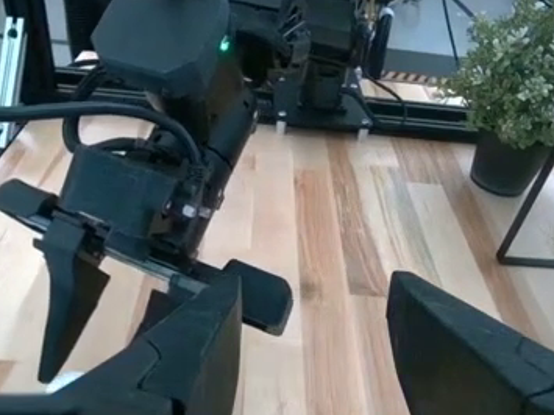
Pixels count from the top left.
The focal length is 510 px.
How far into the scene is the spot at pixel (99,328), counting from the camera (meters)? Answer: 0.385 m
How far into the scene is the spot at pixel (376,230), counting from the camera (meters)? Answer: 0.520 m
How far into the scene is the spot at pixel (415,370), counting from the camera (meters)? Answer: 0.091 m
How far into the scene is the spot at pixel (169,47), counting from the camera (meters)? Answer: 0.230 m
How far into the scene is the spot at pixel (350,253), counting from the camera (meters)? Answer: 0.488 m
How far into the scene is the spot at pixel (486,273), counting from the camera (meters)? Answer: 0.485 m
